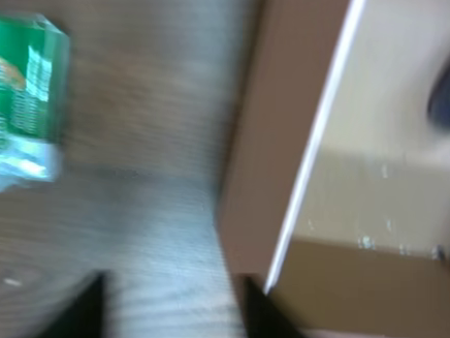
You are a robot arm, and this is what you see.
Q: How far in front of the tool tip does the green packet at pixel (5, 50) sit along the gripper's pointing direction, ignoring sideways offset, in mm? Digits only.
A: 107
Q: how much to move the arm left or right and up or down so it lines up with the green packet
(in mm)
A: 87 to the left; 51 up
